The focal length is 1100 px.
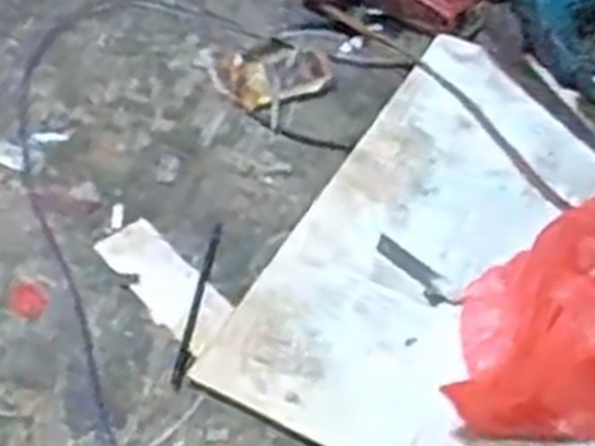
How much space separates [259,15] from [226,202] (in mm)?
289

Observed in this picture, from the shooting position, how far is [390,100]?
3.854 ft

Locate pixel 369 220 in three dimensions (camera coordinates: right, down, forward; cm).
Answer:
(7.0, -0.2, 105.9)

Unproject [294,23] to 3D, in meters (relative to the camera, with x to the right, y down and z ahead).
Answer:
(-0.004, -0.234, 1.277)

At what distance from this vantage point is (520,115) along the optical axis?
1.15 metres

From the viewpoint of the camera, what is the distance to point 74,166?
3.802ft

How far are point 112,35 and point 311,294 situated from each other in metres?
0.46

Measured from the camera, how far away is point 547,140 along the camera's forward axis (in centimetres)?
112.3

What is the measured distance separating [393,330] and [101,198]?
34.3cm

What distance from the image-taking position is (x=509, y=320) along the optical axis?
3.087 ft

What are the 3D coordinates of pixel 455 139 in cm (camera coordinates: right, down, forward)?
(16.3, -8.6, 112.9)

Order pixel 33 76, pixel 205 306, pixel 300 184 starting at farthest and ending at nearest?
pixel 33 76 > pixel 300 184 > pixel 205 306

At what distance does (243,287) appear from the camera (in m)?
1.03

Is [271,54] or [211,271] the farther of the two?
[271,54]

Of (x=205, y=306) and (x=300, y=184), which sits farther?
(x=300, y=184)

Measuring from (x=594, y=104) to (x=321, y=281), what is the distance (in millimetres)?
355

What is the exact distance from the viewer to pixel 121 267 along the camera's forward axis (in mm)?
1058

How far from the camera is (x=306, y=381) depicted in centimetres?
94.5

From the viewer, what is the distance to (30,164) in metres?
1.15

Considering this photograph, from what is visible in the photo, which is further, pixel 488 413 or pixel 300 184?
pixel 300 184

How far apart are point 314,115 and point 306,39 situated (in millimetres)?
112

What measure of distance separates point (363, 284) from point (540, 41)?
0.38 m

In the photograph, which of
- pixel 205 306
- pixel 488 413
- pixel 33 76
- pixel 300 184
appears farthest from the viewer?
pixel 33 76
